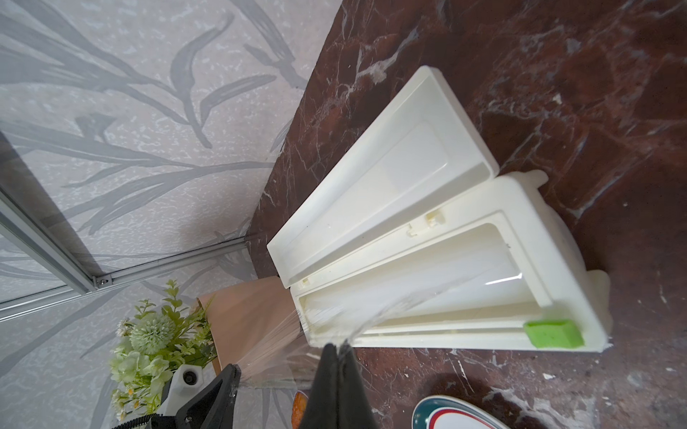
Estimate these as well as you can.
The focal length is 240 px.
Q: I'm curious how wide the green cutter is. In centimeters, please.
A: The green cutter: about 1.5 cm.
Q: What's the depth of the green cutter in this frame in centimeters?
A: Maybe 12.4 cm.
